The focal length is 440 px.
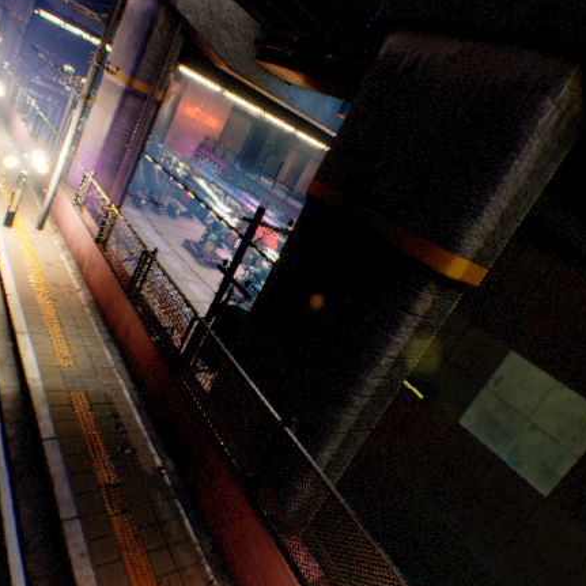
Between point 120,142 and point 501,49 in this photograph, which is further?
point 120,142

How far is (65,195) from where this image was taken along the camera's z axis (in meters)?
13.1

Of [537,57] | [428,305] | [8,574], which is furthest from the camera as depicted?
[428,305]

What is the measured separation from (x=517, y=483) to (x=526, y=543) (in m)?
1.60

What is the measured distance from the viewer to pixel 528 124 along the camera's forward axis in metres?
5.89

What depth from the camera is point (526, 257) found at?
48.1ft

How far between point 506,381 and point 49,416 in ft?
43.4

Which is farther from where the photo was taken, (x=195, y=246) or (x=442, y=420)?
(x=195, y=246)

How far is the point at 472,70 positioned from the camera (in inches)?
250

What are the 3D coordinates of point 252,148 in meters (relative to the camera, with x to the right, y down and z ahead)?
(-5.83, -19.99, 58.55)

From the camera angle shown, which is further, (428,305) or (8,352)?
(8,352)

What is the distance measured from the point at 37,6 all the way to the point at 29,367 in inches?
1728

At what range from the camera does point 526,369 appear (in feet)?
47.0

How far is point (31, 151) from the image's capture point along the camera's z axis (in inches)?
662

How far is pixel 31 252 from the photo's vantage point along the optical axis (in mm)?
11008

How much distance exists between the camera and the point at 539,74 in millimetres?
5794

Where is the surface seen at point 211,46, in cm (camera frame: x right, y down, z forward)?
(-309, -924, 1557)

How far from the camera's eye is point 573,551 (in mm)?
13097

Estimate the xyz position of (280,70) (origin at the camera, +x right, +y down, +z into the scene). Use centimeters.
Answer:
(-53, -855, 1617)

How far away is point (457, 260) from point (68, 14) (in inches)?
1795

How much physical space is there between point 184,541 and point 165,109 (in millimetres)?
51888

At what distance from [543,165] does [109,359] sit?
8.37 meters

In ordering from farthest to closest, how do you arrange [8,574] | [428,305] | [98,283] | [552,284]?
[552,284]
[98,283]
[428,305]
[8,574]
